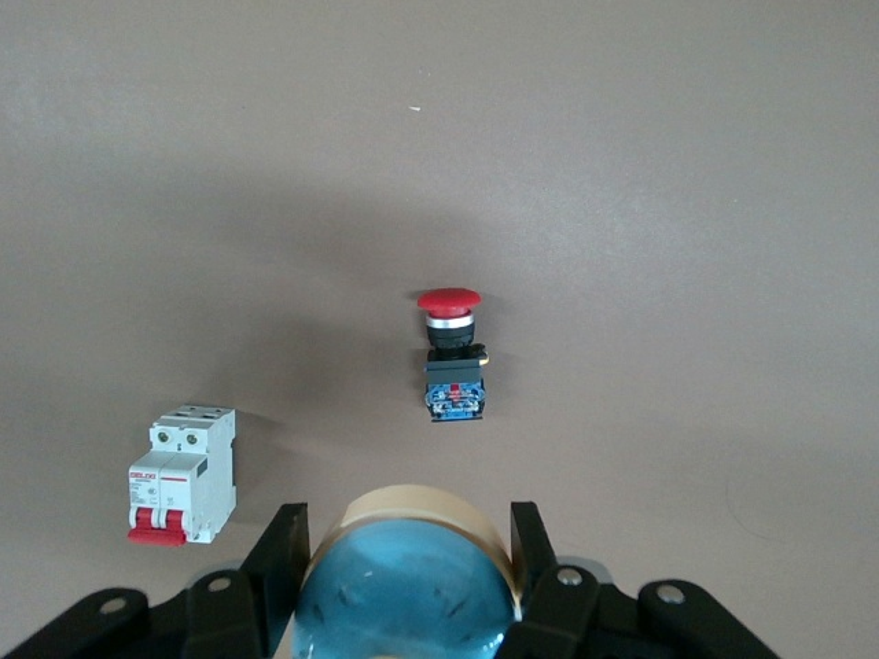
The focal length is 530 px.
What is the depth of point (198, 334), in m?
0.35
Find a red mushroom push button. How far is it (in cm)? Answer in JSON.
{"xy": [453, 360], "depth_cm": 32.0}
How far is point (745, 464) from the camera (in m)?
0.36
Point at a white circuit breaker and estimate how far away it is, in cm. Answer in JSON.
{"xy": [183, 471], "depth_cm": 30.0}
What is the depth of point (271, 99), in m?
0.32
